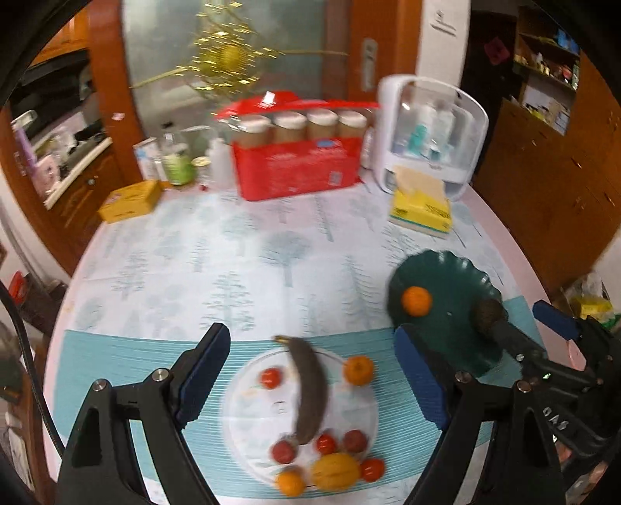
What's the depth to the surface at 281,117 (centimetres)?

38.3 centimetres.

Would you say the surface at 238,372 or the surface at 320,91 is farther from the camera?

The surface at 320,91.

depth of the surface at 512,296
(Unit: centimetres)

35.7 centimetres.

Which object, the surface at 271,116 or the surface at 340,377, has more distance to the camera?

The surface at 271,116.

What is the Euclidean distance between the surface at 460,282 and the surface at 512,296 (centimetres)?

14.8 centimetres.

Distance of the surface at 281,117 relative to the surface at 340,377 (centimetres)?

44.3 centimetres.

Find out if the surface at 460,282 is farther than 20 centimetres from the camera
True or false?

True.

